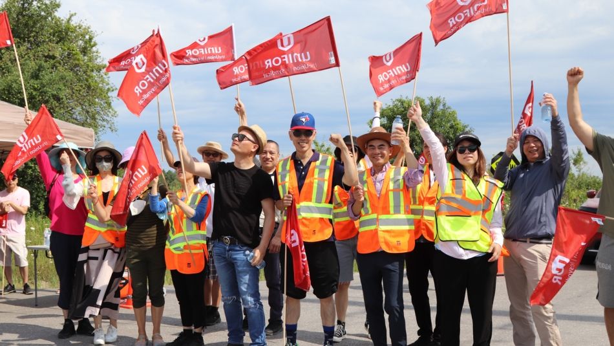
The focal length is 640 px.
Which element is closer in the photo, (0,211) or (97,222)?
(97,222)

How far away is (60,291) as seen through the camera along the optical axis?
7301 millimetres

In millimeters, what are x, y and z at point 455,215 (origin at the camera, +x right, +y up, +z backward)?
(1247, -353, -5379)

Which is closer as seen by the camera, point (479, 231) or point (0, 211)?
point (479, 231)

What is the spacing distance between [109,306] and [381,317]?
3.16 metres

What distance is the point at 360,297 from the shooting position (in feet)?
32.7

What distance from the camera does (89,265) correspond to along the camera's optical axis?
7.09 metres

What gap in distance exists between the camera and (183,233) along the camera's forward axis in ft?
21.6

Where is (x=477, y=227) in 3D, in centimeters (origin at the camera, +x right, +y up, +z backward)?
(142, -45, -533)

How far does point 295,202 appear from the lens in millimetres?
6090

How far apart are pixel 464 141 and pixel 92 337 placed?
4623 mm

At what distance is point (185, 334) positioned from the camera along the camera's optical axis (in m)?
6.67

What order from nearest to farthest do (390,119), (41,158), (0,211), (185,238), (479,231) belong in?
(479,231)
(185,238)
(41,158)
(0,211)
(390,119)

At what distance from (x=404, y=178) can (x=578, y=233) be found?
157 cm

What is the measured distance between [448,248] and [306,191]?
1495 mm

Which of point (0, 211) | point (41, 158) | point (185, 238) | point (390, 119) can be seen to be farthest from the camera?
point (390, 119)

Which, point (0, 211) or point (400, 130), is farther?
point (0, 211)

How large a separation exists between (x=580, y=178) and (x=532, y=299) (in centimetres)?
3061

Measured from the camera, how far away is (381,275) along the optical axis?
5.77m

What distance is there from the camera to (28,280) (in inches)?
465

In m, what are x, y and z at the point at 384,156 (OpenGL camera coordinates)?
(0.73, 0.16, -5.96)

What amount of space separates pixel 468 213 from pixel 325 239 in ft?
4.58

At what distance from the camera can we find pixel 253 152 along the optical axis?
20.7ft
